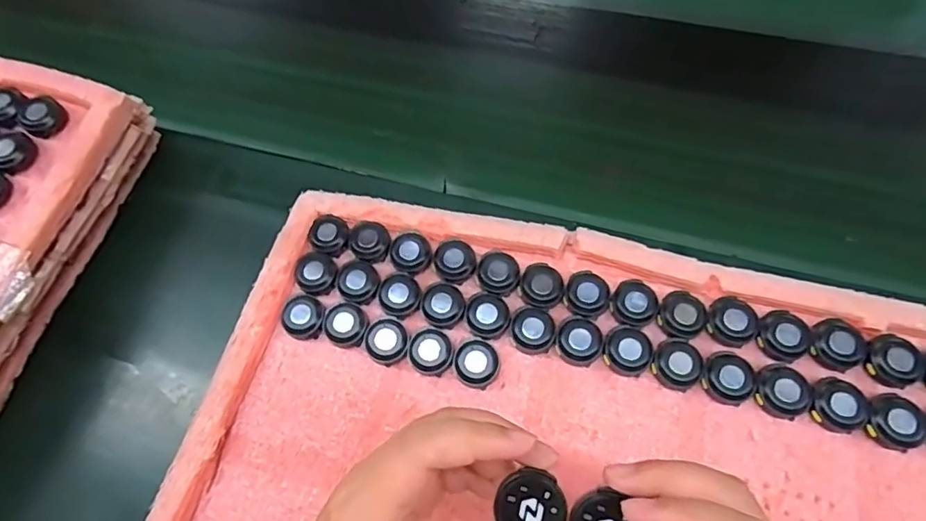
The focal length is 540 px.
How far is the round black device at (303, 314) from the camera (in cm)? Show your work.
Endpoints: (302, 294), (302, 339)
Real size ≈ 3.1 cm
Apparent size = 339 − 294 = 45 px
Depth = focal length × real size ÷ apparent size = 540 × 3.1 ÷ 45 = 37.2 cm
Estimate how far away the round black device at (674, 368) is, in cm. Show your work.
Endpoints: (677, 339), (677, 390)
Real size ≈ 3.2 cm
Apparent size = 390 − 339 = 51 px
Depth = focal length × real size ÷ apparent size = 540 × 3.2 ÷ 51 = 33.9 cm
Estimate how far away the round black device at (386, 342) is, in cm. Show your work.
Endpoints: (388, 318), (388, 366)
Real size ≈ 3.2 cm
Apparent size = 366 − 318 = 48 px
Depth = focal length × real size ÷ apparent size = 540 × 3.2 ÷ 48 = 36.0 cm
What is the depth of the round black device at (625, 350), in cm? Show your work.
Endpoints: (628, 326), (628, 376)
Real size ≈ 3.2 cm
Apparent size = 376 − 326 = 50 px
Depth = focal length × real size ÷ apparent size = 540 × 3.2 ÷ 50 = 34.6 cm
